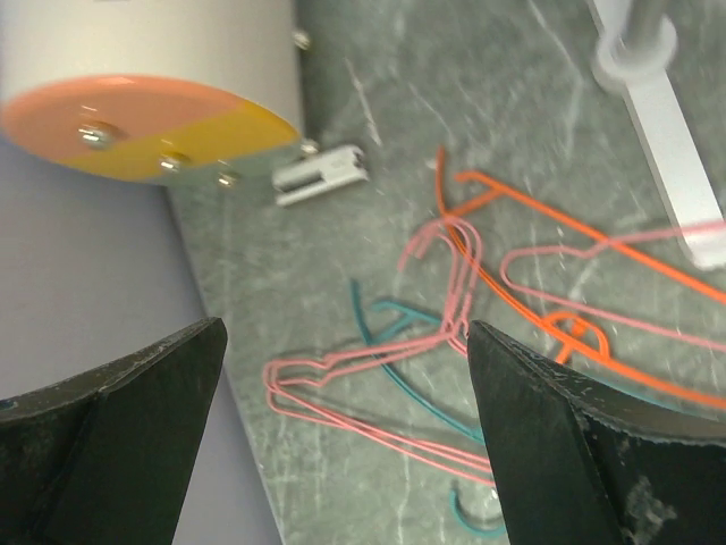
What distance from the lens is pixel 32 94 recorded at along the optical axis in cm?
29.6

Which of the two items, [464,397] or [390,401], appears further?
[390,401]

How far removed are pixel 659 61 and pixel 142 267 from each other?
22.01 inches

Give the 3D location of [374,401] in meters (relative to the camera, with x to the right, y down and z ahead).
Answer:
(0.014, 0.134, 0.473)

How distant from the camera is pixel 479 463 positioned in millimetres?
428

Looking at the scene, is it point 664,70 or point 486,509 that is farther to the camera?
point 486,509

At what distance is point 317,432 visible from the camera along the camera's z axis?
1.640 feet

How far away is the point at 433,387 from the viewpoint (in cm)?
44.9

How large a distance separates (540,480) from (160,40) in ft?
1.073

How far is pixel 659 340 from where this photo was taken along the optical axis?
0.374 meters

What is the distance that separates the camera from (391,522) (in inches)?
18.33

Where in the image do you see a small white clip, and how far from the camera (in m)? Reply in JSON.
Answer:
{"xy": [320, 176], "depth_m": 0.473}

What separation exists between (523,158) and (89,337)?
45.8 centimetres

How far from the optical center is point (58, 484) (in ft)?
0.238

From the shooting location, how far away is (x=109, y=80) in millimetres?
283

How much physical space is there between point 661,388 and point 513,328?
12.7 centimetres

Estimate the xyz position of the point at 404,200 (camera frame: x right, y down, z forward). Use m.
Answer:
(0.044, -0.078, 0.461)

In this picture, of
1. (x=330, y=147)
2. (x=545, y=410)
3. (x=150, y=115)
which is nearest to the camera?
(x=545, y=410)
